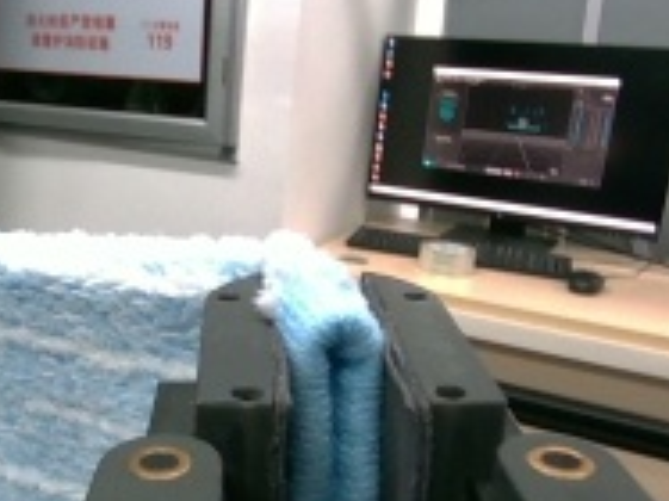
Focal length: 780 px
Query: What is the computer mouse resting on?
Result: It's on a light wood-coloured desk.
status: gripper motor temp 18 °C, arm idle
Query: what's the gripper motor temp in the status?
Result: 18 °C
Query: From where this photo was taken, how far away is the monitor screens at x=531, y=112? Give it in m.
Result: ~1.64 m
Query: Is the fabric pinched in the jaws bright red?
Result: No, the fabric between the jaws is light blue.
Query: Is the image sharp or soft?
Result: It's soft and low-res, with fine details like the screen content blurred.
Query: Depth-wise, how much farther is the spot at pixel x=323, y=202 than the spot at pixel x=259, y=449? Give it in m.
Result: ~1.51 m
Query: Of the spot at pixel x=327, y=373 and the spot at pixel x=259, y=169, which sits deeper in the scene?
Result: the spot at pixel x=259, y=169
